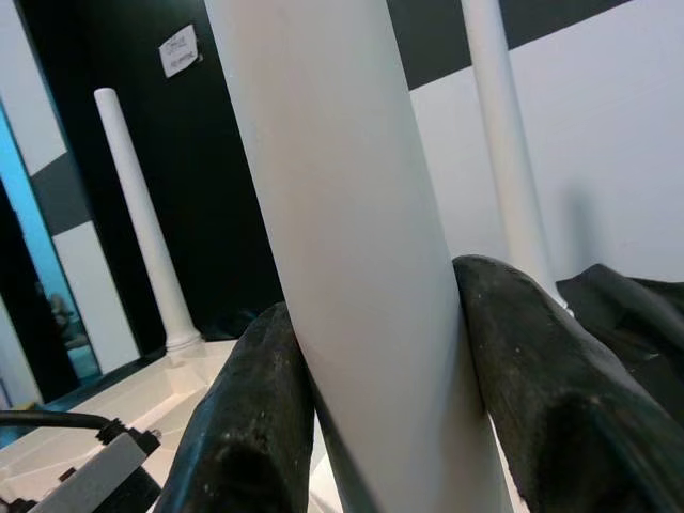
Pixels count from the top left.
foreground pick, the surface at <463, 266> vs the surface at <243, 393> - the surface at <243, 393>
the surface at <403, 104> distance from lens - 76 mm
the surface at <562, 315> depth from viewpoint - 63 mm
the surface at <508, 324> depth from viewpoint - 64 mm
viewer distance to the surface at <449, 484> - 72 mm
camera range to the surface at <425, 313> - 72 mm
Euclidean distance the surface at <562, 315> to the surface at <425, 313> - 21 mm
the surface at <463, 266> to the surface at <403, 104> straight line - 32 mm
